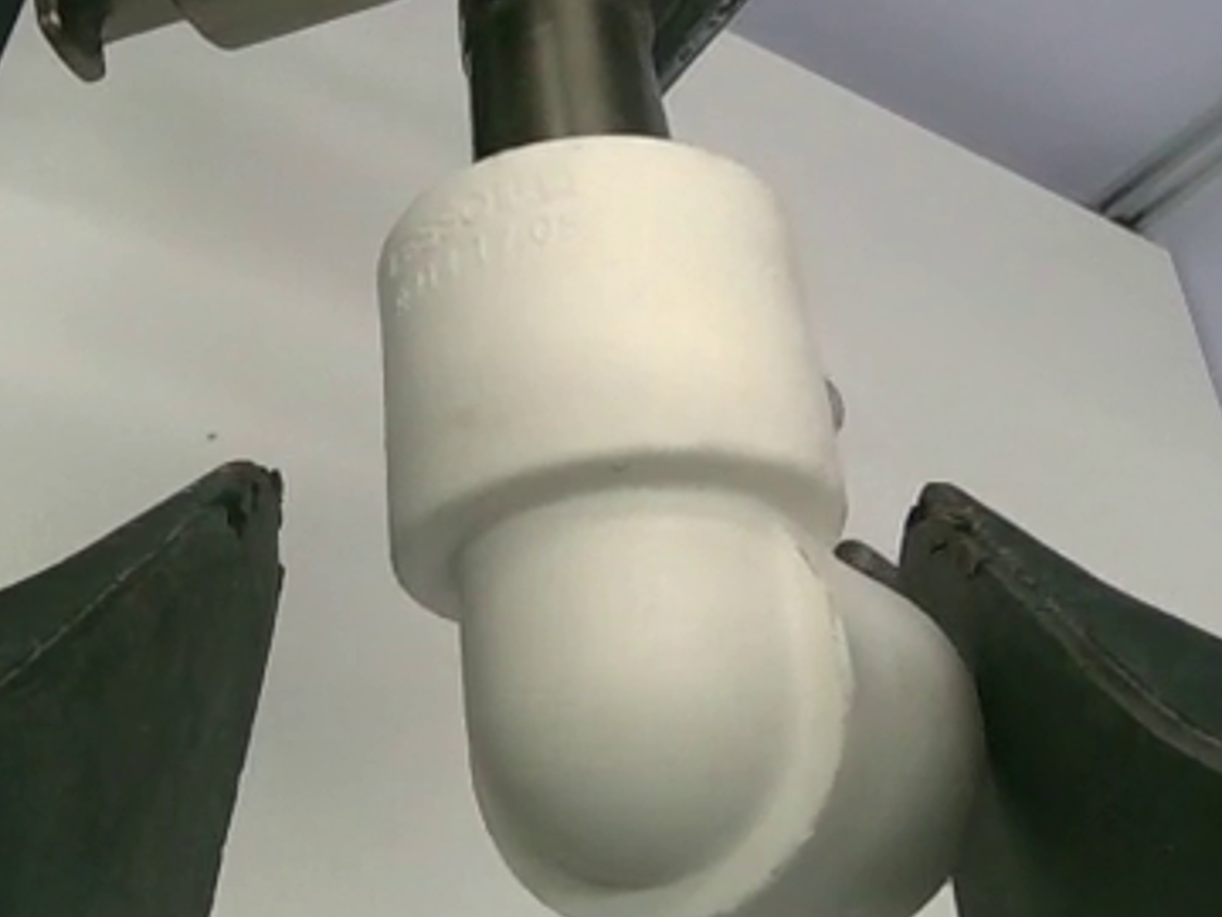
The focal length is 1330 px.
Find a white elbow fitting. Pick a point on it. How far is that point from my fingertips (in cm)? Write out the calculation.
Where the fingertips would meet: pixel (581, 505), depth ≈ 14.9 cm
White elbow fitting: pixel (724, 735), depth ≈ 8.8 cm
Forward = object depth - fingertip depth = 8.8 - 14.9 = -6.1 cm
Right of the fingertips ≈ 1.1 cm
Down from the fingertips ≈ 0.8 cm
Total distance = √(forward² + right² + down²) = √((-6.1)² + 1.1² + 0.8²) = 6.2 cm
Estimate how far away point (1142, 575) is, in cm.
66.9
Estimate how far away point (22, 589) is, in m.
0.105
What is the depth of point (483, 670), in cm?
9.6
